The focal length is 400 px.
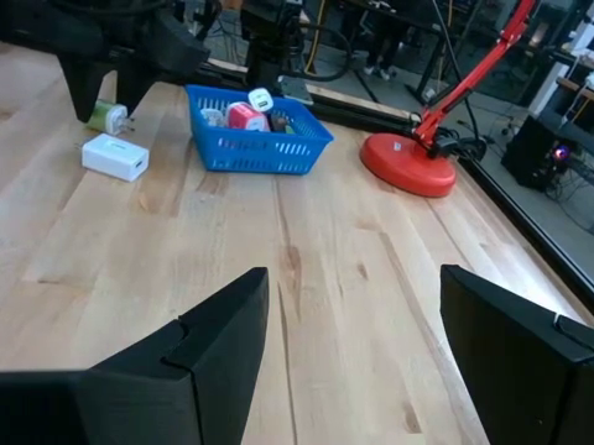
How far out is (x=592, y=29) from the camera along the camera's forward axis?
3.350 metres

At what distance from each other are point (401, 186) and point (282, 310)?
301 mm

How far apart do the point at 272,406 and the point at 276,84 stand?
530 millimetres

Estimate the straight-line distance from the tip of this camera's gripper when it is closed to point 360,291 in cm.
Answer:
25.3

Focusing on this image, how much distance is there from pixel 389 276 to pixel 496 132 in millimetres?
4156

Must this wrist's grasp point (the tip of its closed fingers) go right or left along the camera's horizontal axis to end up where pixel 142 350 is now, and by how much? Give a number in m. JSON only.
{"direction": "left", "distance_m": 0.042}

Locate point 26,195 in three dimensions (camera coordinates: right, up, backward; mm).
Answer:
(-217, 21, -338)

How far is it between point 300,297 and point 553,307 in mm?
292

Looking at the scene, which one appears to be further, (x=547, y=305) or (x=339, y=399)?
(x=547, y=305)

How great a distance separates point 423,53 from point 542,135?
1.957 meters

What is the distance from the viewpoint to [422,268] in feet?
1.341

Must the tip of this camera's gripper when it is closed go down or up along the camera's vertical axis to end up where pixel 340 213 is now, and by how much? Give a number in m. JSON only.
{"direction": "up", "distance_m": 0.028}

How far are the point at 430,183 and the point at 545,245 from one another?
6.65 inches

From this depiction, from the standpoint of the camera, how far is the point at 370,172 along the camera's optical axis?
0.564 m

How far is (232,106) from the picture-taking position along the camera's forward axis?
0.447 meters

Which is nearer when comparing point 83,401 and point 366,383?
point 83,401

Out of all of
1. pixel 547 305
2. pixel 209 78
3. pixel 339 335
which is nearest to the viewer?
pixel 339 335

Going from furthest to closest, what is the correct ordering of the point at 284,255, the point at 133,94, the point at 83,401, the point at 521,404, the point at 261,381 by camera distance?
the point at 133,94
the point at 284,255
the point at 261,381
the point at 521,404
the point at 83,401

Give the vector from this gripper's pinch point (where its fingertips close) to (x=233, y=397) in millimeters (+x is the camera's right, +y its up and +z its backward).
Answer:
(-30, -16, 31)

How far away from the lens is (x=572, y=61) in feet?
10.866

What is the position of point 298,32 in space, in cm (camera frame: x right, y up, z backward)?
(0.4, 28.2, -59.7)

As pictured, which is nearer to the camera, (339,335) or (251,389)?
(251,389)

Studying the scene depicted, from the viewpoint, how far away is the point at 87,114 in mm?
414

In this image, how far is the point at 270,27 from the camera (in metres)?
0.568

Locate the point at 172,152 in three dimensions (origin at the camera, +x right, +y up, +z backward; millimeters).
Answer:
(-137, 77, -456)

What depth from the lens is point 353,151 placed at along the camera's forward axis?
0.610m

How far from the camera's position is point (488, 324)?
7.9cm
